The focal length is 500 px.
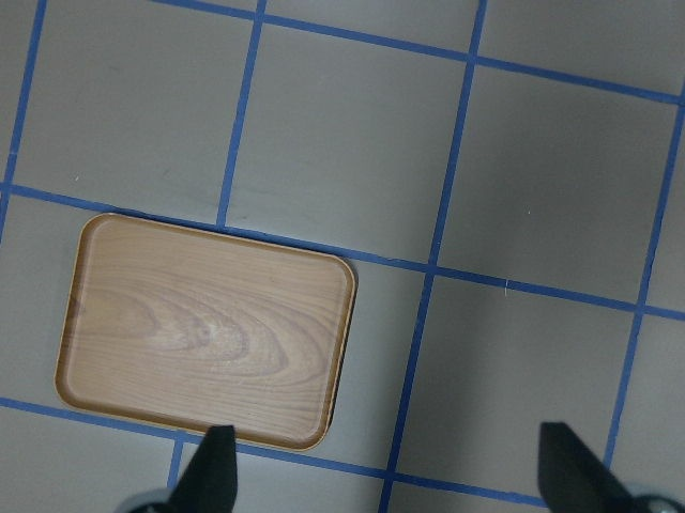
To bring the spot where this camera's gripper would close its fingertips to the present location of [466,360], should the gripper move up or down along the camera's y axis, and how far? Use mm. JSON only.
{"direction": "down", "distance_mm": 61}

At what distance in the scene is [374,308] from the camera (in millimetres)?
561

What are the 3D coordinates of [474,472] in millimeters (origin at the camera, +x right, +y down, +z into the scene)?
(146, 249, 565)

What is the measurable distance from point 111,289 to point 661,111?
0.65 m

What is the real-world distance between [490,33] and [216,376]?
0.49 m

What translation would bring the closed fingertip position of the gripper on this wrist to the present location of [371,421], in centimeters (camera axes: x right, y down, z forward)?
(1.6, 13.1, 40.3)

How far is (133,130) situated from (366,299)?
324 mm

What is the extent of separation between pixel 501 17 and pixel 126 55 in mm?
423

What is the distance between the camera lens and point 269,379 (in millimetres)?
560

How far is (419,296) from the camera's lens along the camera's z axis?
0.56 metres

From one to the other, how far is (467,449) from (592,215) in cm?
30.2

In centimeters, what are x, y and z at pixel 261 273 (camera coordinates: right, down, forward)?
(-9.6, 2.0, 55.8)

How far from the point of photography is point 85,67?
0.55 meters

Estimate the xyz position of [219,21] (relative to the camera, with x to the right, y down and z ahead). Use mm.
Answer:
(-143, -262, 554)

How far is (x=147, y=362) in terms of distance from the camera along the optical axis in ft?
1.83

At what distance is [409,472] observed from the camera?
56.5 centimetres

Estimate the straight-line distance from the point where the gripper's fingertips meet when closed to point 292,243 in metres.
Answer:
0.41

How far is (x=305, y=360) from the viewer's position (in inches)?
22.03

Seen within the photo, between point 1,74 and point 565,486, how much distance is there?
670 mm

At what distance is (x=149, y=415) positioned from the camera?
0.56 meters

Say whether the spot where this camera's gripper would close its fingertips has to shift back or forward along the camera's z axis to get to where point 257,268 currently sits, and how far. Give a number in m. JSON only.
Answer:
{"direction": "forward", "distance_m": 0.397}

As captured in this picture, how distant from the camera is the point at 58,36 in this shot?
1.815 feet
